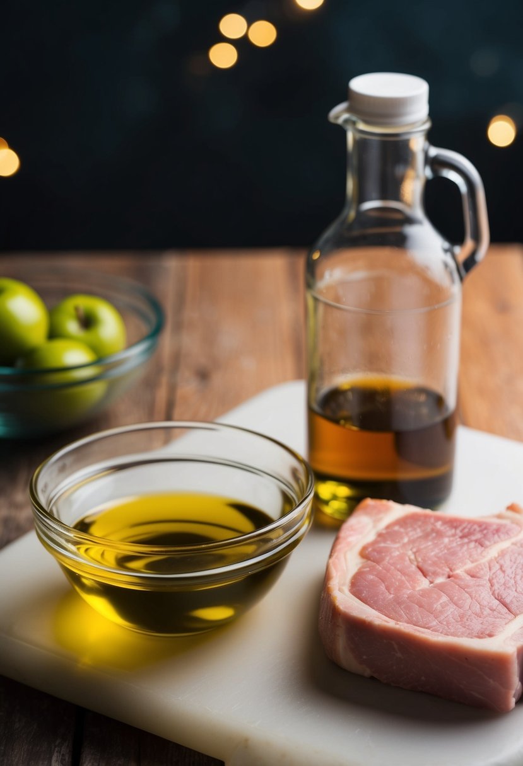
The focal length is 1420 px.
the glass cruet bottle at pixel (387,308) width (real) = 8 cm
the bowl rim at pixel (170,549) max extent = 12 cm
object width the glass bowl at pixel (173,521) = 13 cm
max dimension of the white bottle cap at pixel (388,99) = 4 cm
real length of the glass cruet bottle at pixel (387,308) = 21 cm
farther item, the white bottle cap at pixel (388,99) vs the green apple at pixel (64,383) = the green apple
